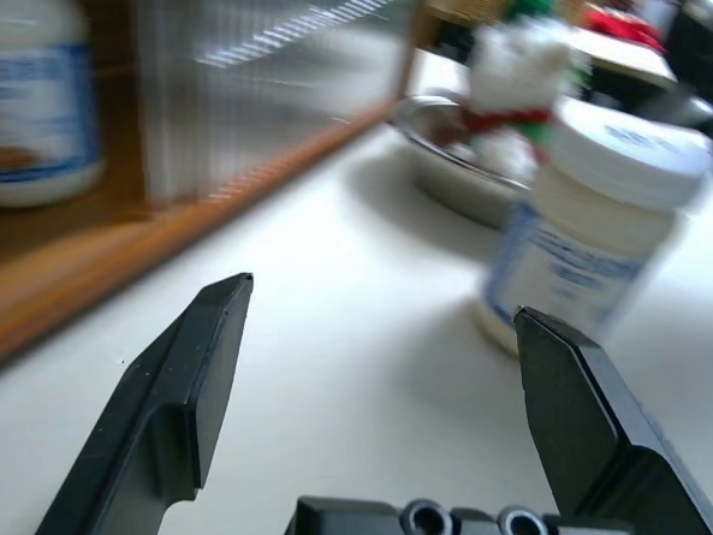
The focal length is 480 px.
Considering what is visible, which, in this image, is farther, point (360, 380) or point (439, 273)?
point (439, 273)

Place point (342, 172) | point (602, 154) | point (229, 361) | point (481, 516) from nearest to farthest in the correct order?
point (481, 516)
point (229, 361)
point (602, 154)
point (342, 172)

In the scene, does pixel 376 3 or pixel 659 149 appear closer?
pixel 659 149

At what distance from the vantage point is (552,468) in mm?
89

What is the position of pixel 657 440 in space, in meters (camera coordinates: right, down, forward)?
(0.045, 0.026, 0.070)

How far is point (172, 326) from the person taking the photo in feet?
0.265

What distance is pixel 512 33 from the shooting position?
1.016 feet

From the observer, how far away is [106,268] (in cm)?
20.4

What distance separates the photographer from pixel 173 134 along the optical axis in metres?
0.212

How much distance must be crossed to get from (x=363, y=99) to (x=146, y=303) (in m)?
0.245

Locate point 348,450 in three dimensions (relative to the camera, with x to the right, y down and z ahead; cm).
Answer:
(-0.3, 6.8, 17.5)

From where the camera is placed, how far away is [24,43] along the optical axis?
18.9cm

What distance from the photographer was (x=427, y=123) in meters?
0.363

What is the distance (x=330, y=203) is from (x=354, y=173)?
0.163 feet

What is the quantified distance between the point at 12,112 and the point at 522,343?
0.222 meters

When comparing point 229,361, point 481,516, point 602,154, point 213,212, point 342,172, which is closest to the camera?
point 481,516

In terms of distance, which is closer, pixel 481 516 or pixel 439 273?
pixel 481 516

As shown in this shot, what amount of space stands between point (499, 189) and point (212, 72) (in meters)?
0.173

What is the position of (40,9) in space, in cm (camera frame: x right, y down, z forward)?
(-12.7, -10.4, 18.7)

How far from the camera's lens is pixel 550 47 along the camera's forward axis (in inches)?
11.72

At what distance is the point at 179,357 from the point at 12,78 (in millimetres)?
188

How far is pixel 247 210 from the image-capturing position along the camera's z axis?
28.6 centimetres

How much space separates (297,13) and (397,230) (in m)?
0.135
